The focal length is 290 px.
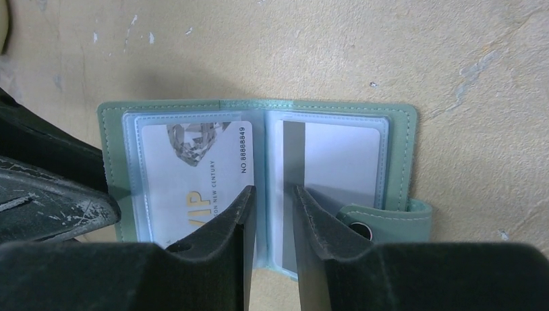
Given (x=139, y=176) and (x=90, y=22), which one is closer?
(x=139, y=176)

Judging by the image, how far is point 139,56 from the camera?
21.0 cm

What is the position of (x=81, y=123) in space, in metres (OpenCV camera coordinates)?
(-0.180, -0.030, 0.274)

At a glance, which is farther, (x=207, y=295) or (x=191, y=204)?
(x=191, y=204)

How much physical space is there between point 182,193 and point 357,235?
0.096 m

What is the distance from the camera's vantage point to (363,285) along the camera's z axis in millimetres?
42

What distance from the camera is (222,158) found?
151mm

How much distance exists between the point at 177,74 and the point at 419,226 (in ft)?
0.543

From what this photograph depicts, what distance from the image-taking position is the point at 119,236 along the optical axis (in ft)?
0.481

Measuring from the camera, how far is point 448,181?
0.391ft

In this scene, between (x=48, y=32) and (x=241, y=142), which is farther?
(x=48, y=32)

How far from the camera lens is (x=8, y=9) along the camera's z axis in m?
0.305

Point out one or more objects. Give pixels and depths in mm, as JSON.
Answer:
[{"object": "striped card", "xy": [336, 156], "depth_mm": 137}, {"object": "card holder", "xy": [397, 150], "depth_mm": 126}]

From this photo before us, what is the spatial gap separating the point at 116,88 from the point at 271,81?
14.7 cm

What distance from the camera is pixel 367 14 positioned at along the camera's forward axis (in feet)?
0.407

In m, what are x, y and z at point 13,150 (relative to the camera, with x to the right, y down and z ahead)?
(-0.131, -0.003, 0.146)

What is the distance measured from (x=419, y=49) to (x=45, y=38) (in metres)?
0.327

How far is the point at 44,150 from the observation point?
14.8 cm
